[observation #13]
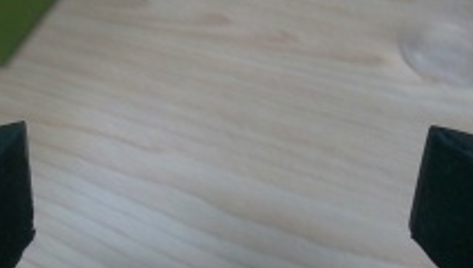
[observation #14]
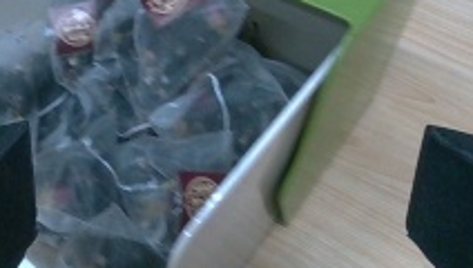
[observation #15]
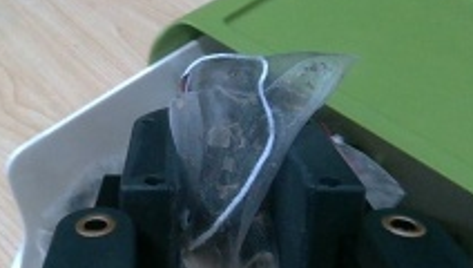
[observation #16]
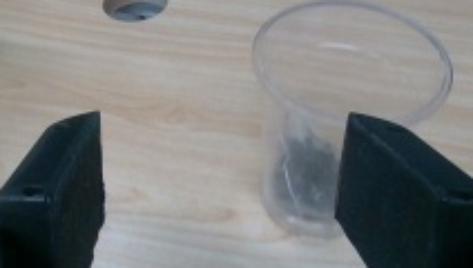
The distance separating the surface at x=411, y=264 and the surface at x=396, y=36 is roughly 145 mm.
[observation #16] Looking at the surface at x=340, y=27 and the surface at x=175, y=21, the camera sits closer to the surface at x=340, y=27.
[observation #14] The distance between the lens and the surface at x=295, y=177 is 196 mm.
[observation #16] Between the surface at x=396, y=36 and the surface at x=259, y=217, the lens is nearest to the surface at x=396, y=36.
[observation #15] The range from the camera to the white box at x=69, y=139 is 178 mm.
